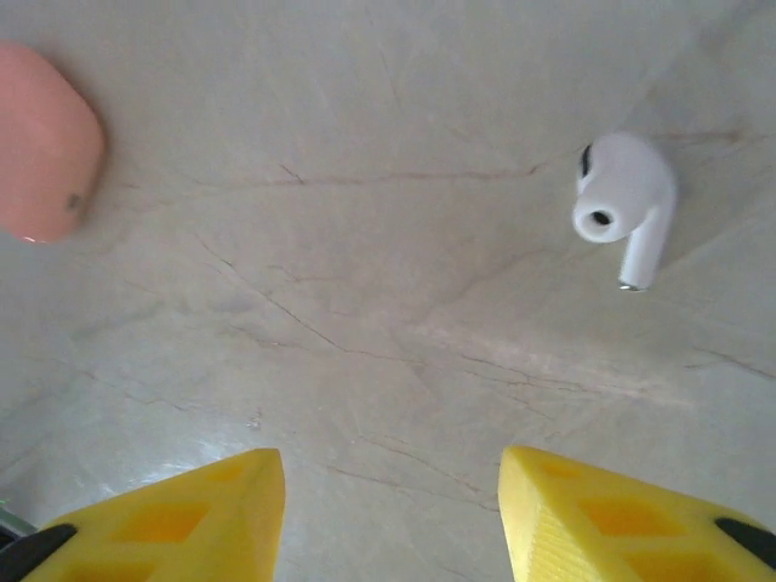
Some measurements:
If this image were displayed normally, would the white earbud located at (626, 184) show up on the left or right half?
Answer:
right
Which sideways error, left or right from the camera's view, does the gripper have when the white earbud located at (626, 184) is the reference?
Answer:
left
